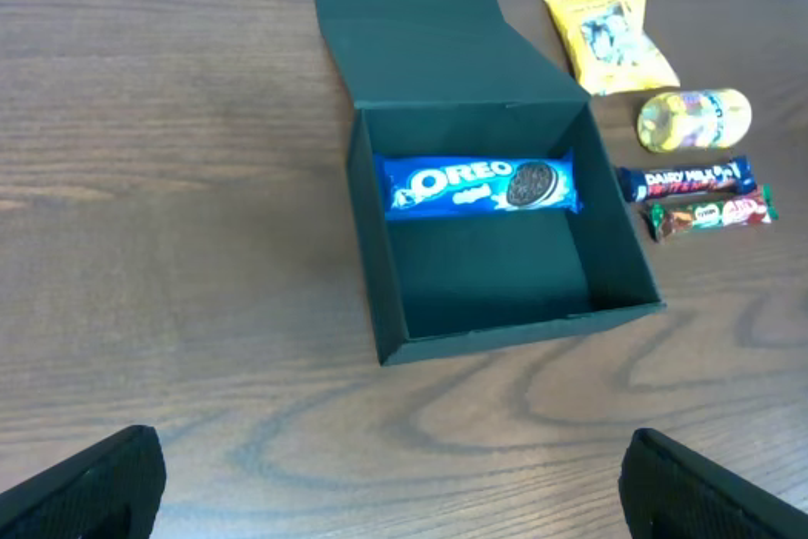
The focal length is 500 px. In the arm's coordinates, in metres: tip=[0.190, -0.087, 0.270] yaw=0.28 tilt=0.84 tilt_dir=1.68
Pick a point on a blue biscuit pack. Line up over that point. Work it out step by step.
Blue biscuit pack: at (437, 185)
Going straight down, the gripper lands at: (310, 464)
Error right in the image ~ 0.086 m
Error up in the image ~ 0.212 m
Image right, in the arm's axes = (cos(yaw), sin(yaw)) = (cos(0.28), sin(0.28)) = (0.961, 0.276)
Image up, in the arm's axes = (-sin(yaw), cos(yaw)) = (-0.276, 0.961)
Move = error right * image right + error up * image up = 0.086 * (0.961, 0.276) + 0.212 * (-0.276, 0.961) = (0.024, 0.227) m
Goal = tip + move = (0.190, -0.087) + (0.024, 0.227) = (0.214, 0.140) m
Distance to move = sqrt(0.024**2 + 0.227**2) = 0.228 m
Already lined up (within 0.02 m)? 0.228 >= 0.02, so no
